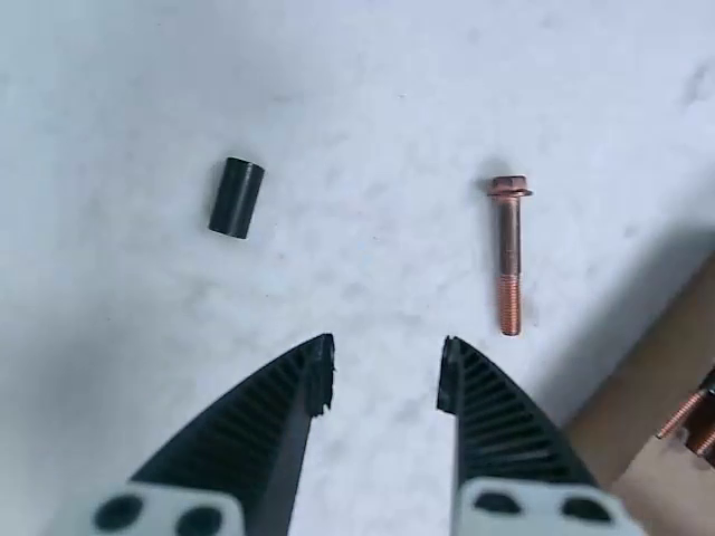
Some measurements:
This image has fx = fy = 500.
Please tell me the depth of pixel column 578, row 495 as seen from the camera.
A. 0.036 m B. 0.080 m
B
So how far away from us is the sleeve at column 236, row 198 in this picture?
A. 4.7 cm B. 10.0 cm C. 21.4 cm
C
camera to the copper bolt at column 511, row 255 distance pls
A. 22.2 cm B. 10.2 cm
A
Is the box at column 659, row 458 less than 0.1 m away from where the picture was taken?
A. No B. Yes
A
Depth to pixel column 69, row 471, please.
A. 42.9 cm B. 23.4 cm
B
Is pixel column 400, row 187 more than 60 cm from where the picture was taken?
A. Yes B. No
B
